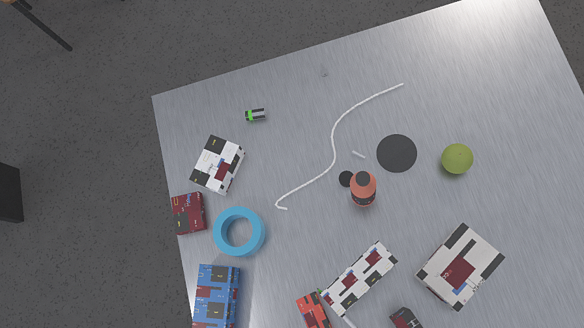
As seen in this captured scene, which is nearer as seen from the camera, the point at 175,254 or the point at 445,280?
the point at 445,280

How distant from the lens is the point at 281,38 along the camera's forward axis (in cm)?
232.8

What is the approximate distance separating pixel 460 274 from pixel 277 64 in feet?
2.225

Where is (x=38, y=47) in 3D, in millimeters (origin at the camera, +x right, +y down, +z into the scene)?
(-1334, -611, 2527)

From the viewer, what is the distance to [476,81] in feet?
3.838

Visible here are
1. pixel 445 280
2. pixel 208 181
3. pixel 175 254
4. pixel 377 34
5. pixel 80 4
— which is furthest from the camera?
pixel 80 4

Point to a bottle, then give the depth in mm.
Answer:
[363, 188], 992 mm

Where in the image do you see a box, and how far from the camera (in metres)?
(459, 267), 0.995 metres

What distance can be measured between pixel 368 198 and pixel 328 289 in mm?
238

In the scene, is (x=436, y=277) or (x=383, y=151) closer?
(x=436, y=277)

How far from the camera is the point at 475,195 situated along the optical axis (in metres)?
1.101

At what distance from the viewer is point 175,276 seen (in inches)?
82.78

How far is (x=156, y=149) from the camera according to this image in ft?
7.460

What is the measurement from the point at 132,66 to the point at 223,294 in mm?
1690

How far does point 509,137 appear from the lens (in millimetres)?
1123

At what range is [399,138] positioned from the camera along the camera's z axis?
1.157m

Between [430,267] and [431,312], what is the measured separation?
0.120 meters

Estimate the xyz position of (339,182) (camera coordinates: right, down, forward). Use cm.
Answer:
(11.4, 4.4, 114.2)

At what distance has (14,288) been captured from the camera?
2200 millimetres
